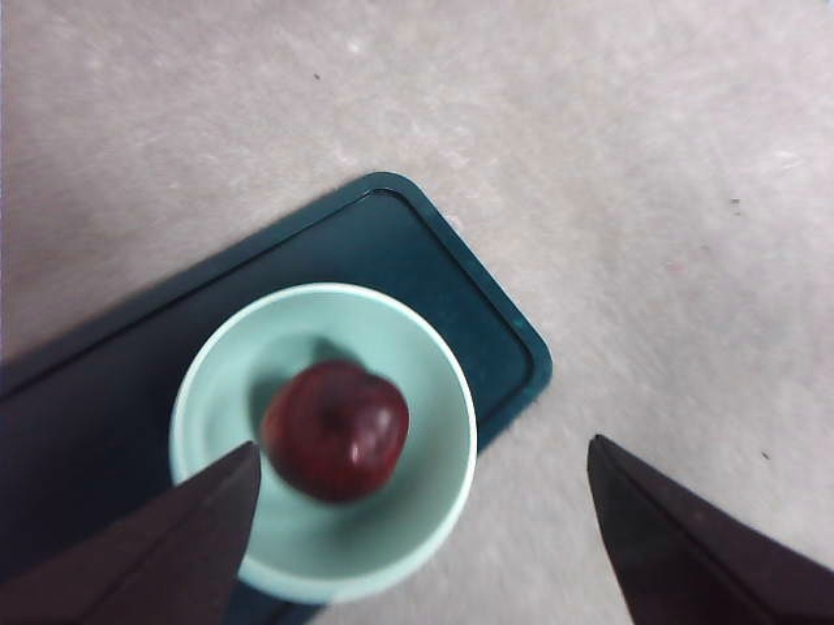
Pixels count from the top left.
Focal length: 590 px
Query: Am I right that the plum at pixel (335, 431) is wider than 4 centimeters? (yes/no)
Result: yes
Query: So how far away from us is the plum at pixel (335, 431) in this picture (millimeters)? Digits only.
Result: 240
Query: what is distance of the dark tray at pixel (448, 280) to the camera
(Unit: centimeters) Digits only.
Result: 34.7
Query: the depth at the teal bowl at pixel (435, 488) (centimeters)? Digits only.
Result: 25.7
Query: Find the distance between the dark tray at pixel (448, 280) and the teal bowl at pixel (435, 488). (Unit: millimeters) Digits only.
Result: 132
